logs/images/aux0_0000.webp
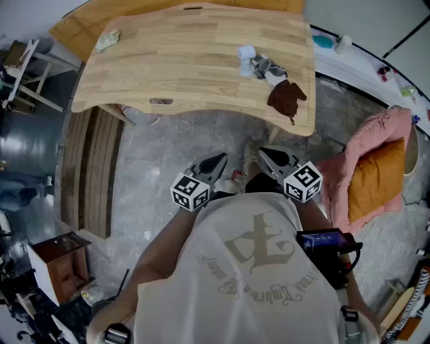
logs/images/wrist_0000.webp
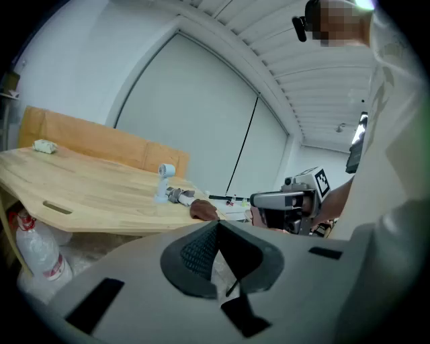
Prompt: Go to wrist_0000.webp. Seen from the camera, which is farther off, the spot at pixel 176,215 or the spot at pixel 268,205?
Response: the spot at pixel 176,215

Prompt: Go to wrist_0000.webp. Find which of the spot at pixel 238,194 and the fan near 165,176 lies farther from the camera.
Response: the spot at pixel 238,194

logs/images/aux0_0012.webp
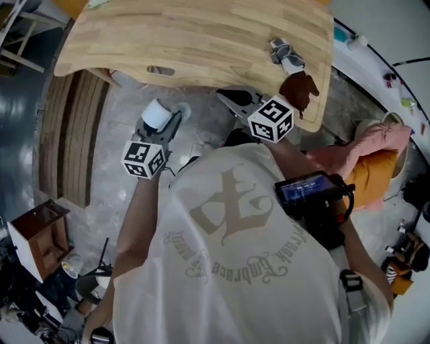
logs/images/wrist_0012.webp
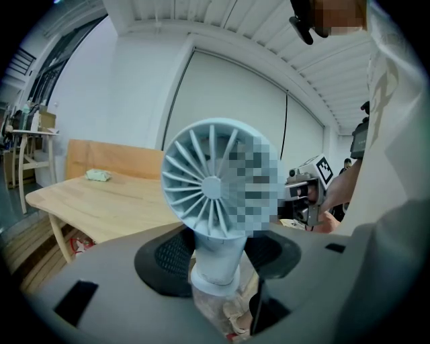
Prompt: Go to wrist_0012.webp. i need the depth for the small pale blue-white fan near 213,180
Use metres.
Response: 0.06 meters

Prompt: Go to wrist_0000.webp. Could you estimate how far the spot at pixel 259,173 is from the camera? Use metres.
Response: 2.13 meters

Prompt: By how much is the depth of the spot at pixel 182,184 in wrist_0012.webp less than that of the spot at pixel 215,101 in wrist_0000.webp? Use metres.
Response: 1.16 meters

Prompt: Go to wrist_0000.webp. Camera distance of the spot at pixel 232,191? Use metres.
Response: 1.81 meters

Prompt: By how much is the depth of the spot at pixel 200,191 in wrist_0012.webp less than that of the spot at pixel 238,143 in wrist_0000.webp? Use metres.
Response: 1.55 meters

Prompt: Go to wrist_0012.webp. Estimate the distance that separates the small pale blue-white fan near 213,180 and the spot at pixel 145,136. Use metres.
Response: 1.04 meters

